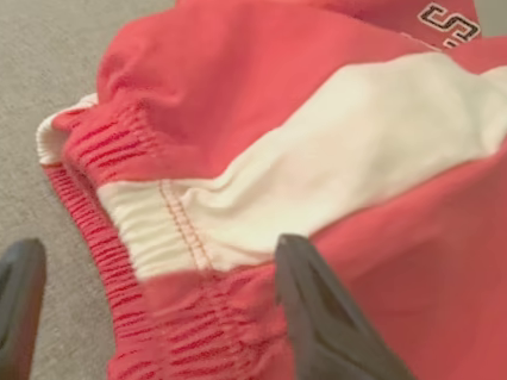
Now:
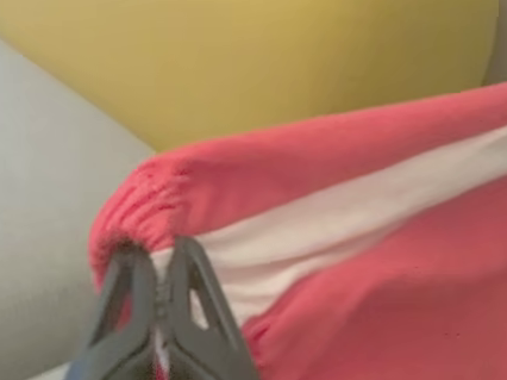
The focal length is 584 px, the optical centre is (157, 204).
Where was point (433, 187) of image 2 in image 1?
moved
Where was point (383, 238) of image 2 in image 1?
moved
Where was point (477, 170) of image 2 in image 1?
moved
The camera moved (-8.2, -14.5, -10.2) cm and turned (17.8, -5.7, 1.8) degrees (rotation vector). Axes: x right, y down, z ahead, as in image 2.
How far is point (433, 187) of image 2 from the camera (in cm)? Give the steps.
In image 1: it moved, so can't triangulate
Depth: about 13.3 cm
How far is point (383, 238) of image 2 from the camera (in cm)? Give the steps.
In image 1: it moved, so can't triangulate
Depth: about 13.0 cm
